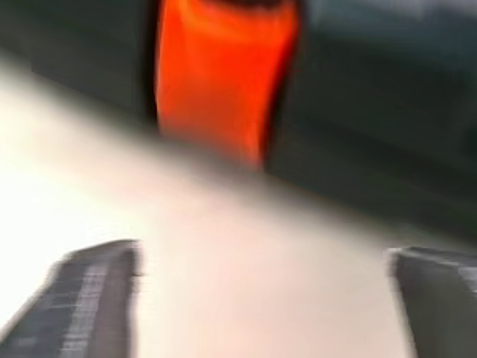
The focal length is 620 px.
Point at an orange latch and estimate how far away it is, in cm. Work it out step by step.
Pixel: (223, 52)
Edge pixels: (157, 47), (281, 81)
Apparent span = √((281 − 157)² + (81 − 47)²) = 129 px
Actual span ≈ 2.8 cm
Distance = focal length × actual span / apparent span = 620 × 2.8 / 129 = 13.5 cm
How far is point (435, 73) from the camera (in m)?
0.120
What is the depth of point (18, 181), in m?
0.160
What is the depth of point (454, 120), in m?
0.125
